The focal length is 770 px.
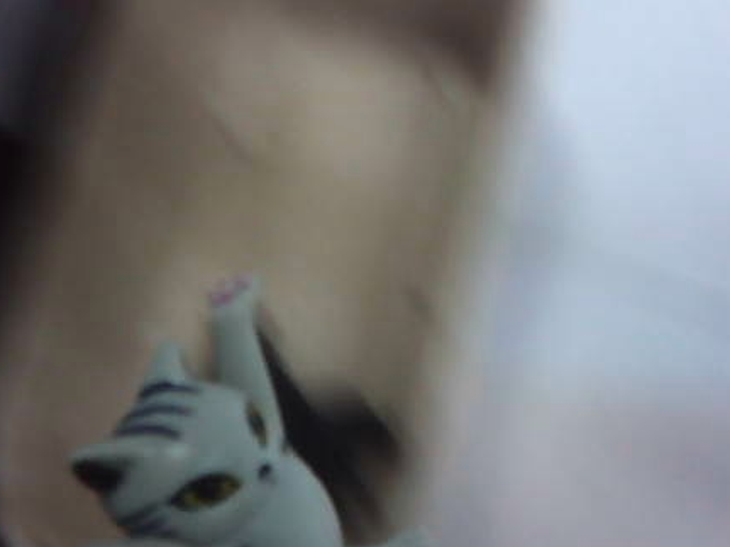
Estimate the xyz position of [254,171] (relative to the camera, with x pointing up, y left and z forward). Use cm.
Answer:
(3.1, 3.3, 23.3)

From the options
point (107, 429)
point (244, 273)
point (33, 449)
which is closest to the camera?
point (33, 449)

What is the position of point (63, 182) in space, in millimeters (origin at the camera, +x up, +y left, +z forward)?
(24, 78, 200)

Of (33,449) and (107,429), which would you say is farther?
(107,429)

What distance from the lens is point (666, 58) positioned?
208 millimetres

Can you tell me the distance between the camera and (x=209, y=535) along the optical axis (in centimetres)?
7.7

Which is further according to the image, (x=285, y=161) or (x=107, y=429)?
(x=285, y=161)

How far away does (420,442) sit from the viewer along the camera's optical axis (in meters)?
0.202

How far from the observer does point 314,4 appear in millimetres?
228

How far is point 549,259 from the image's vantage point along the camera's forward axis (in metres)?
0.205

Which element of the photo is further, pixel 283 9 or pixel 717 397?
pixel 283 9

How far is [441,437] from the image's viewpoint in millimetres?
202

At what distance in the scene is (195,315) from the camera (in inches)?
8.88

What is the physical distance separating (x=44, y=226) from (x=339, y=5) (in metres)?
0.103

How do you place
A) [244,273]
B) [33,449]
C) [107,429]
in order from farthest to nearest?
[244,273], [107,429], [33,449]

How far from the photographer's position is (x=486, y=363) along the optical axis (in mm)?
203

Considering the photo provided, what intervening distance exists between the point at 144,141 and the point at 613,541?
15.7 centimetres

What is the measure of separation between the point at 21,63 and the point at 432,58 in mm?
111

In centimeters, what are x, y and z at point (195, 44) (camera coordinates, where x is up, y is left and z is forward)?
(6.4, 4.7, 21.7)

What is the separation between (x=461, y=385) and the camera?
8.03 inches

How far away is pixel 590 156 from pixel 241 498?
0.159 meters

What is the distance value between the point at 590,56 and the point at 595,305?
69mm

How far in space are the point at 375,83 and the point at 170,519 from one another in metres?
0.176
